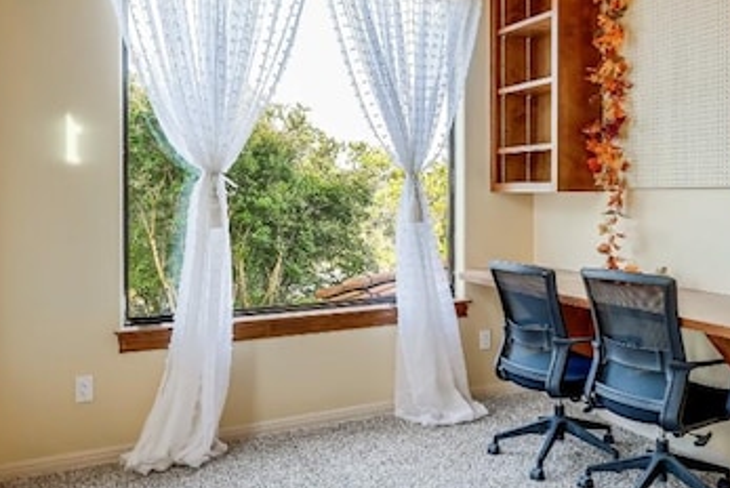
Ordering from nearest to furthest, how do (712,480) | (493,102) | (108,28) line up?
(712,480), (108,28), (493,102)

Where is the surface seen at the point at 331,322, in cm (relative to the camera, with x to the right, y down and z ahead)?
(-16, 41, 389)

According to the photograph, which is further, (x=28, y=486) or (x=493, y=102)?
(x=493, y=102)

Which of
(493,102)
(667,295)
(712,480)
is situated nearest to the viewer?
(667,295)

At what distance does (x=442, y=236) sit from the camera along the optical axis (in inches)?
167

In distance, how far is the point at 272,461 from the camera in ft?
11.2

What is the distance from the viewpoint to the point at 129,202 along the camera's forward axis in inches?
141

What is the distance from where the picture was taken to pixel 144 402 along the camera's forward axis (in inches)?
141

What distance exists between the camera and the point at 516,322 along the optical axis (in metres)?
3.30

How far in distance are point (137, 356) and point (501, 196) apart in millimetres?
2097

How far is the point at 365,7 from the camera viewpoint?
3760 millimetres

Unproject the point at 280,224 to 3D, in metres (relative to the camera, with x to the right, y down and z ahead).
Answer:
(-0.41, -0.11, 3.85)

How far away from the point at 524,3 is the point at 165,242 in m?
2.36

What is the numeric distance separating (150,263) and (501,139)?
6.43 ft

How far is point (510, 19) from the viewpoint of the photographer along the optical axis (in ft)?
13.2

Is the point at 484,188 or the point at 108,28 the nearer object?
the point at 108,28

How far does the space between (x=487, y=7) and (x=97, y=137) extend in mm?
2167

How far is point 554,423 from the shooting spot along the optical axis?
3.25 meters

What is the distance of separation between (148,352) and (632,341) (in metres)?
2.21

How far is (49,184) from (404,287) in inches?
67.1

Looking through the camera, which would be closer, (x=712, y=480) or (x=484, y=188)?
(x=712, y=480)

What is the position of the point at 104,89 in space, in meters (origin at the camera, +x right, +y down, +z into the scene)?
(-1.15, -0.70, 3.45)

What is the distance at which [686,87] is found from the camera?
120 inches
